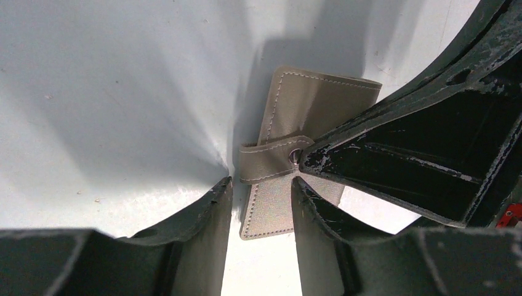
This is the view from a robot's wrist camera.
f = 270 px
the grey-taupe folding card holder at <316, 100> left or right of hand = right
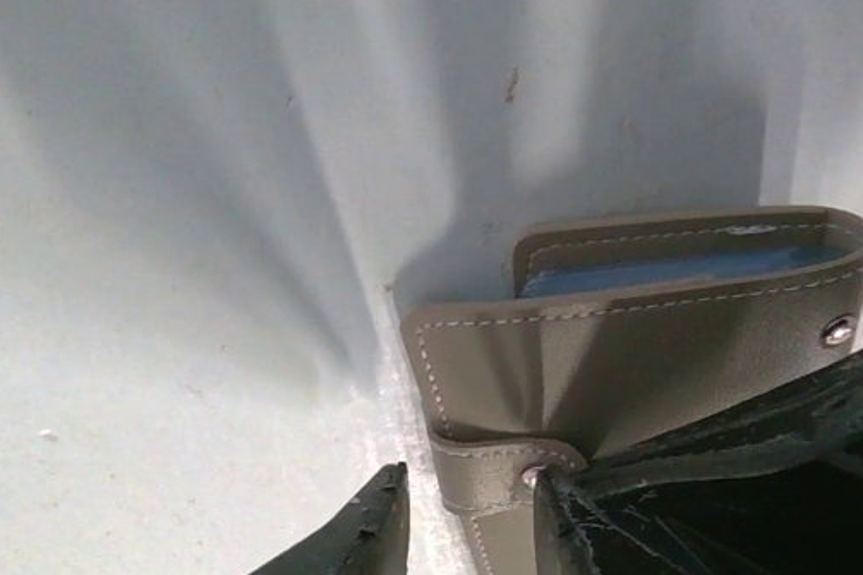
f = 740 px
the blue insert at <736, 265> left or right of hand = right
